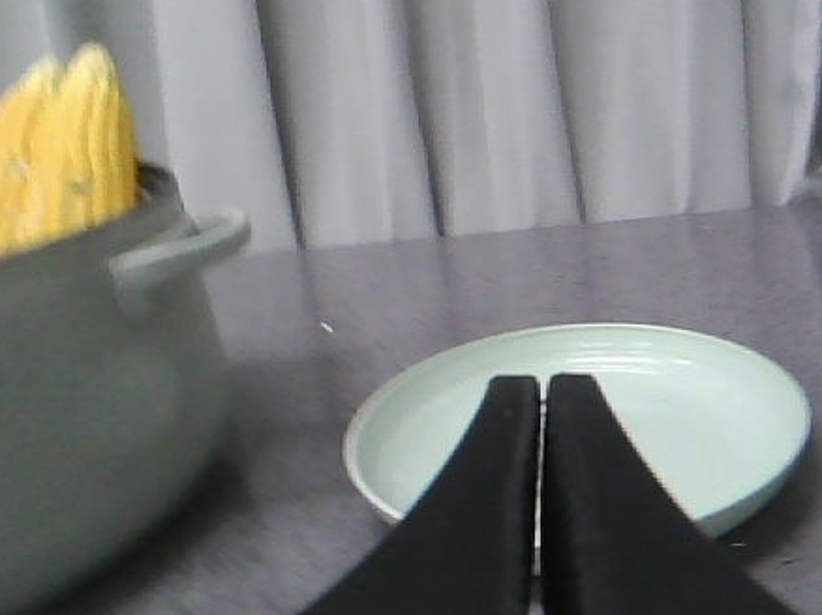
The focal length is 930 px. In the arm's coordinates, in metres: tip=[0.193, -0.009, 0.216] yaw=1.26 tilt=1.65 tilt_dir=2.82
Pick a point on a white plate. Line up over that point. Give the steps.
White plate: pixel (710, 411)
Going straight down, the gripper lands: below the image
Gap right in the image ≈ 0.058 m
Gap up in the image ≈ 0.281 m
Image right, in the arm's axes = (cos(yaw), sin(yaw)) = (cos(1.26), sin(1.26)) = (0.306, 0.952)
Image up, in the arm's axes = (-sin(yaw), cos(yaw)) = (-0.952, 0.306)
Move = gap right × image right + gap up × image up = 0.058 × (0.306, 0.952) + 0.281 × (-0.952, 0.306) = (-0.250, 0.141) m
New position = tip + move = (0.193, -0.009) + (-0.250, 0.141) = (-0.057, 0.132) m
Distance to move = √((-0.250)² + 0.141²) = 0.287 m
Already lined up (within 0.02 m)? 0.287 ≥ 0.02, so no
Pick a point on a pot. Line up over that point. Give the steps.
Pot: pixel (85, 368)
Going straight down, the gripper lands: below the image
Gap right in the image ≈ -0.180 m
Gap up in the image ≈ 0.212 m
Image right, in the arm's axes = (cos(yaw), sin(yaw)) = (cos(1.26), sin(1.26)) = (0.306, 0.952)
Image up, in the arm's axes = (-sin(yaw), cos(yaw)) = (-0.952, 0.306)
Move = gap right × image right + gap up × image up = -0.180 × (0.306, 0.952) + 0.212 × (-0.952, 0.306) = (-0.257, -0.106) m
New position = tip + move = (0.193, -0.009) + (-0.257, -0.106) = (-0.064, -0.115) m
Distance to move = √((-0.257)² + (-0.106)²) = 0.278 m
Already lined up (within 0.02 m)? 0.278 ≥ 0.02, so no
